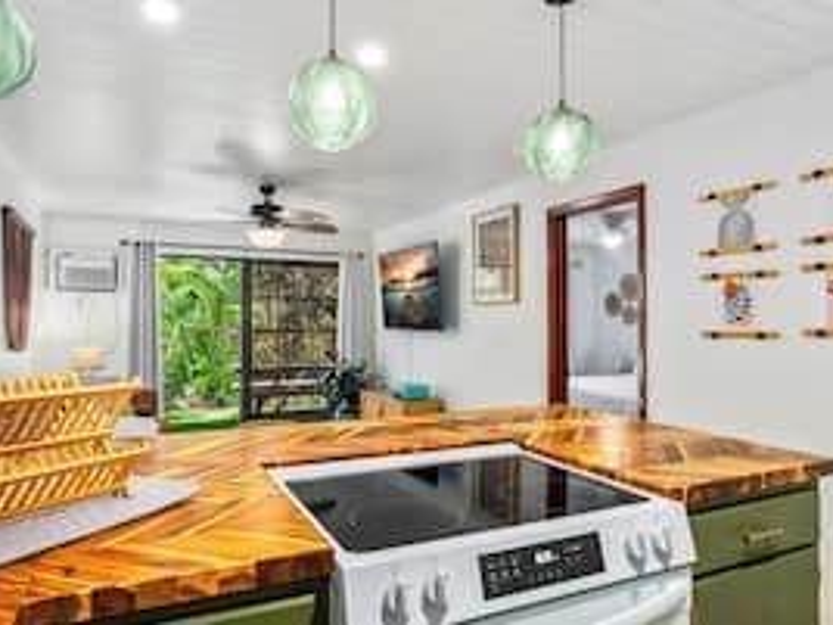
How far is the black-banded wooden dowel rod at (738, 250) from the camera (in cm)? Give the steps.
Edges: (699, 255), (777, 244)
Physical size ≈ 32.6 cm
Size in pixels = √((777 − 699)² + (255 − 244)²) = 79 px
Focal length ≈ 590 px
Depth = focal length × physical size ÷ size in pixels = 590 × 32.6 ÷ 79 = 243.5 cm
